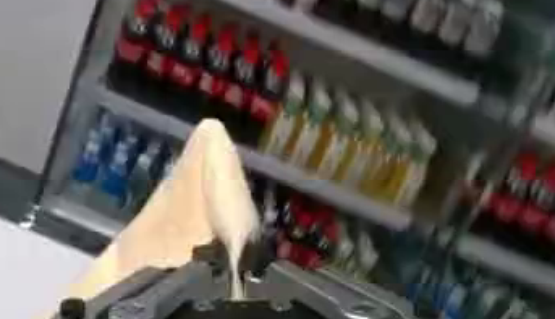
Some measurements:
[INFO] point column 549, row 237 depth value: 154.5 cm
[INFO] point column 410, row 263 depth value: 145.3 cm
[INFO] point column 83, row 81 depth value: 123.4 cm
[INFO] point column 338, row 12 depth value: 134.2 cm
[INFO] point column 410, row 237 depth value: 147.4 cm
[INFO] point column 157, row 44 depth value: 130.6 cm
